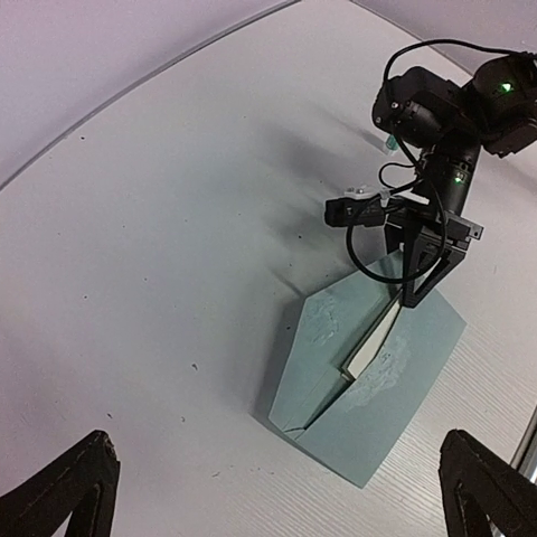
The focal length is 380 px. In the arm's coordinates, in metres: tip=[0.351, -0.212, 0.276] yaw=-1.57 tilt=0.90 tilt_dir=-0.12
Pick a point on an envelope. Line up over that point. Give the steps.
Envelope: at (348, 424)
Spot straight below the gripper: (239, 438)
Gap right in the picture ≈ 0.108 m
Gap up in the picture ≈ 0.013 m
Picture right, in the arm's axes = (cos(yaw), sin(yaw)) = (cos(-1.57), sin(-1.57)) = (0.001, -1.000)
Picture up, in the arm's axes = (-sin(yaw), cos(yaw)) = (1.000, 0.001)
Move = gap right · picture right + gap up · picture up = 0.108 · (0.001, -1.000) + 0.013 · (1.000, 0.001) = (0.013, -0.108) m
Goal = tip + move = (0.351, -0.212) + (0.013, -0.108) = (0.364, -0.320) m
Distance to move = √(0.013² + (-0.108)²) = 0.109 m
Lined up before moving (within 0.02 m)? 0.109 ≥ 0.02, so no
